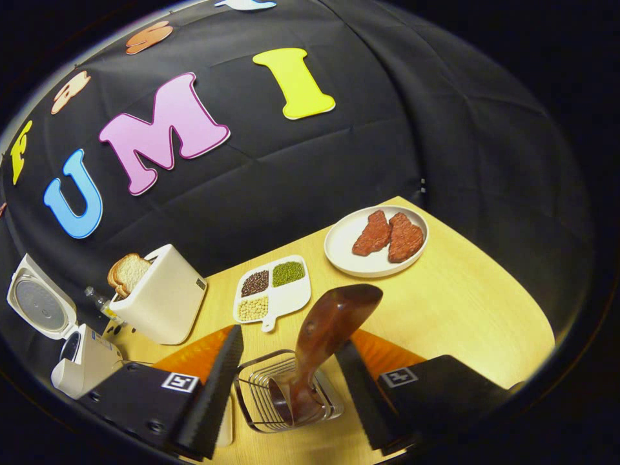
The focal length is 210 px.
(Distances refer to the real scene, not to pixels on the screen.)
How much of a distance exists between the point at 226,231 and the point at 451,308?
565mm

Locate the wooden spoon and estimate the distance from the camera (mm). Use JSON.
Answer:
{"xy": [330, 323], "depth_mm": 79}

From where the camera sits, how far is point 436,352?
16.6cm

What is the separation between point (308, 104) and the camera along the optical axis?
45.6cm

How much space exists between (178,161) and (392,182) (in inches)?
25.75

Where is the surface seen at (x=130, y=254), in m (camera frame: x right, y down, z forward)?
(-0.363, 0.050, 0.300)

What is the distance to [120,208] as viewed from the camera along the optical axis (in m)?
0.41

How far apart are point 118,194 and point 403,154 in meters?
0.92

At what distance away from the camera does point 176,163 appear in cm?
42.9

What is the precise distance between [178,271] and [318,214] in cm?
41.9

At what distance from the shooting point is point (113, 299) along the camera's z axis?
0.25 metres

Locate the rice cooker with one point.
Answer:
(82, 364)

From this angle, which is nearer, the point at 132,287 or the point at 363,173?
the point at 132,287

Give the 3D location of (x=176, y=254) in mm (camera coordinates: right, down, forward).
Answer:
(-301, 55, 395)

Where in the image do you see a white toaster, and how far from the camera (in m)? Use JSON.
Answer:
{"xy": [163, 294], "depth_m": 0.307}

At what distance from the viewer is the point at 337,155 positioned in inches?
21.53

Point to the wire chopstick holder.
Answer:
(263, 400)

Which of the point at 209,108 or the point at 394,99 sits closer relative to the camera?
the point at 209,108

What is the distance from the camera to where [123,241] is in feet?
1.50

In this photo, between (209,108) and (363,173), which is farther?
(363,173)

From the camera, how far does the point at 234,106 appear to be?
0.41m
